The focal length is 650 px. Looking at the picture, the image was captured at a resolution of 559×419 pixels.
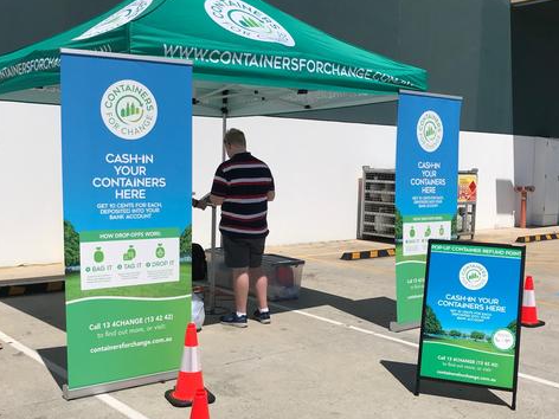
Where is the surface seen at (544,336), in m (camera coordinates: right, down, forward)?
(2.74, 1.32, 6.80)

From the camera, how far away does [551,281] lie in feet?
33.6

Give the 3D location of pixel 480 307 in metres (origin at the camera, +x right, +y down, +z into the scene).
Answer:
(1.53, 0.75, 5.01)

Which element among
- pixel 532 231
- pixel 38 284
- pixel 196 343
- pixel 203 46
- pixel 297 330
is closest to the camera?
pixel 196 343

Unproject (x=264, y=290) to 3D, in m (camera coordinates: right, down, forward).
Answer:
(-0.16, 0.85, 6.81)

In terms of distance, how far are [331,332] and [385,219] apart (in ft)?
25.8

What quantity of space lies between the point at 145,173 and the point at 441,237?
3.70 metres

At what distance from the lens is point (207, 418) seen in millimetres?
3622

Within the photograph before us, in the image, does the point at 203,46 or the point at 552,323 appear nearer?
the point at 203,46

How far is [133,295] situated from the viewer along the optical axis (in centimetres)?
473

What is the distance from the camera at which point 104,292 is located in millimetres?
4586

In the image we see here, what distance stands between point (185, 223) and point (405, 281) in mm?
2749

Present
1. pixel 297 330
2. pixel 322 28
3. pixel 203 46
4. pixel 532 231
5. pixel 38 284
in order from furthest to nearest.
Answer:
pixel 532 231
pixel 322 28
pixel 38 284
pixel 297 330
pixel 203 46

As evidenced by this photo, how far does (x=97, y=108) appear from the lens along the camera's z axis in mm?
4487

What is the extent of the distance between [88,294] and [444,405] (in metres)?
2.69

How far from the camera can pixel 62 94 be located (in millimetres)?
4312

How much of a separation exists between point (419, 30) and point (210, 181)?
6.86 m

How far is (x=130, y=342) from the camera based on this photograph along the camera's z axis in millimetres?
4756

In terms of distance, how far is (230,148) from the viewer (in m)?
6.55

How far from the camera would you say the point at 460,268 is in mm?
5127

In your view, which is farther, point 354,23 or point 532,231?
point 532,231

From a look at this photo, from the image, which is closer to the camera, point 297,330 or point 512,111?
point 297,330

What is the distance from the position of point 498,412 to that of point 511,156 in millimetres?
14911
